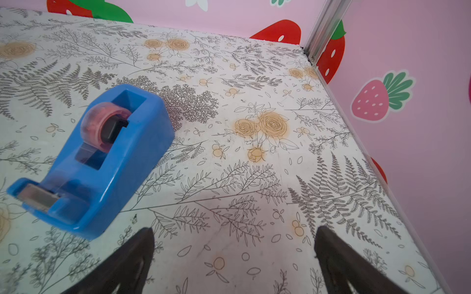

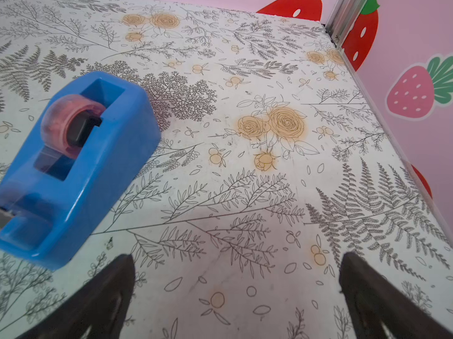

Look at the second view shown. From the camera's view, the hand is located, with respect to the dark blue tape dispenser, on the right.
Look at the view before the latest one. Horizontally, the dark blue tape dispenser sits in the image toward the left.
